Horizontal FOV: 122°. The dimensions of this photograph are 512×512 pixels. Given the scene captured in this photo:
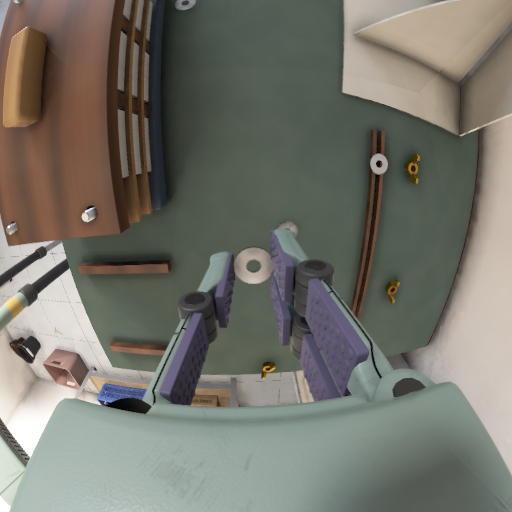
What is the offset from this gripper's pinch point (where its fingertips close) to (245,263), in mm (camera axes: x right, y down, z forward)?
(-5, -8, 13)

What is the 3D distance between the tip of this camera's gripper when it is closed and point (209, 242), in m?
0.158

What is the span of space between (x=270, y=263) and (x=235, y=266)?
0.021 metres

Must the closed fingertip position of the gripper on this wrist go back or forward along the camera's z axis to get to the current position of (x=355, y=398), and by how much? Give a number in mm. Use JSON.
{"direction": "back", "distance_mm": 90}

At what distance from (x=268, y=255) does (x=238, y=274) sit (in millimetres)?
22

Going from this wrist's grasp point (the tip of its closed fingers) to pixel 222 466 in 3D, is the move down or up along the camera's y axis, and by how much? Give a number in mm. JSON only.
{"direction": "down", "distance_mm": 17}

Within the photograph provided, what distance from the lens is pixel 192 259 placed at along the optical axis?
284 millimetres

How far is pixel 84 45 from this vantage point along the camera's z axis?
0.091 metres

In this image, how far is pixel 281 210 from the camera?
26.5 cm

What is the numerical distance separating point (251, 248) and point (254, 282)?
2.3 cm

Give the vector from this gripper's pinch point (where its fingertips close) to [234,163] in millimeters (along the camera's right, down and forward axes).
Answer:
(-21, -111, 112)

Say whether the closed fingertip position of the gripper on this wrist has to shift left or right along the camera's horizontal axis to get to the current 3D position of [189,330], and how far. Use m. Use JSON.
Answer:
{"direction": "left", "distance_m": 0.021}

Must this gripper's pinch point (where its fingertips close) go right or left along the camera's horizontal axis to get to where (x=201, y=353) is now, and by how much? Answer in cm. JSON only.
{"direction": "left", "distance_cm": 1.8}

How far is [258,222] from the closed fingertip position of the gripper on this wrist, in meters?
0.148

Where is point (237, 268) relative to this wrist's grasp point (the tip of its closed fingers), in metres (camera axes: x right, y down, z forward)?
(-0.009, -0.005, 0.014)

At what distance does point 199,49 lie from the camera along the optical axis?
0.612ft

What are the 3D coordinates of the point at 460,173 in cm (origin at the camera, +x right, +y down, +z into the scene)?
(29.8, -12.0, 24.7)

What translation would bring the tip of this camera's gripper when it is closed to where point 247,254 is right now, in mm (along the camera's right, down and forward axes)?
(-3, -13, 11)

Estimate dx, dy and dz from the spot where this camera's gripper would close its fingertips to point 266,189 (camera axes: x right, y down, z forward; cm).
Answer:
(1.3, -8.5, 12.5)

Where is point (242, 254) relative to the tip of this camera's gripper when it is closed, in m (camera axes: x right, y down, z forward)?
(-0.006, -0.013, 0.011)
